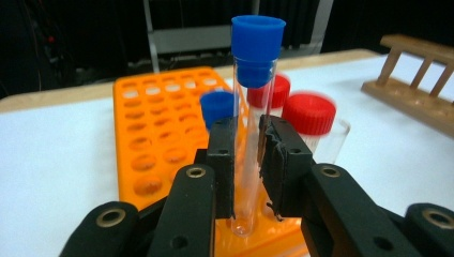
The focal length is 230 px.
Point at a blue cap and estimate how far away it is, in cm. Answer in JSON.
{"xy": [257, 30], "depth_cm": 6.0}
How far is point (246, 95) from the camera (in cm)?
7.2
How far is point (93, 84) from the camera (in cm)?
168.3
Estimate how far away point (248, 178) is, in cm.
8.8
